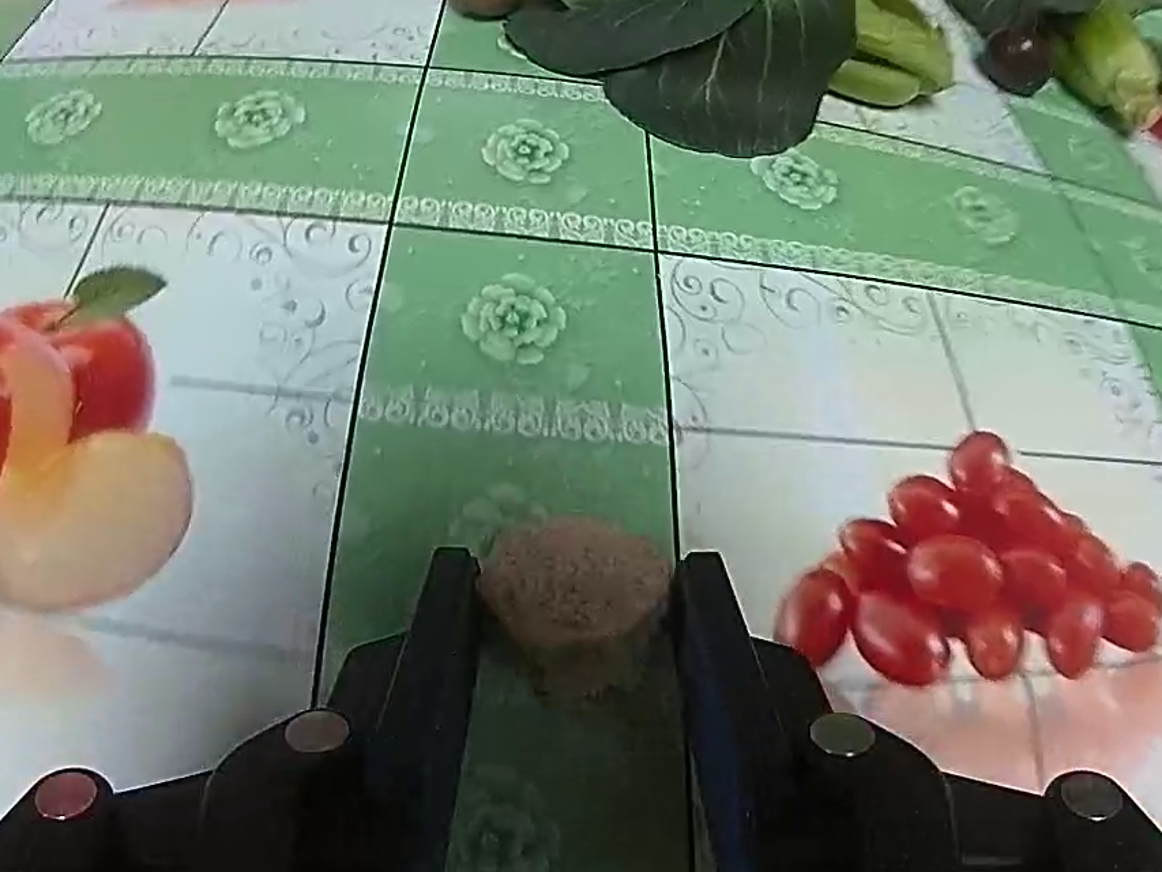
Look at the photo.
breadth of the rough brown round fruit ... 0.026 meters
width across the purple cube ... can't see any purple cube
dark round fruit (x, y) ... (1016, 56)
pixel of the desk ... (527, 334)
